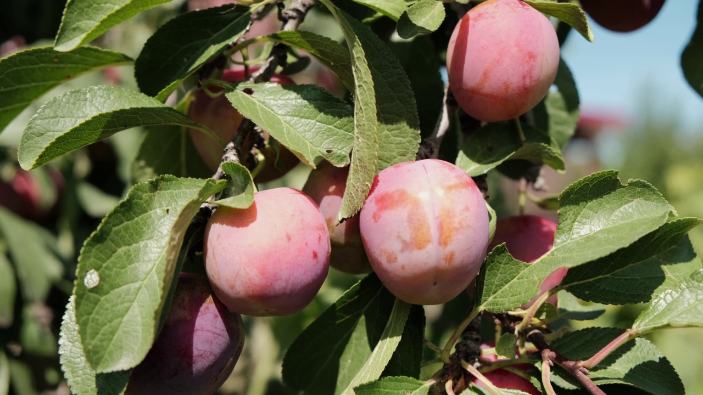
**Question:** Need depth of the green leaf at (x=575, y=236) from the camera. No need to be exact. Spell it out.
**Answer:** thirty centimetres

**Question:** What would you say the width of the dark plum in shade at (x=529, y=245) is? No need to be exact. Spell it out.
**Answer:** four centimetres

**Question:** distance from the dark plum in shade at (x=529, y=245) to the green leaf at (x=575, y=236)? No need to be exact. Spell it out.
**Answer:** five centimetres

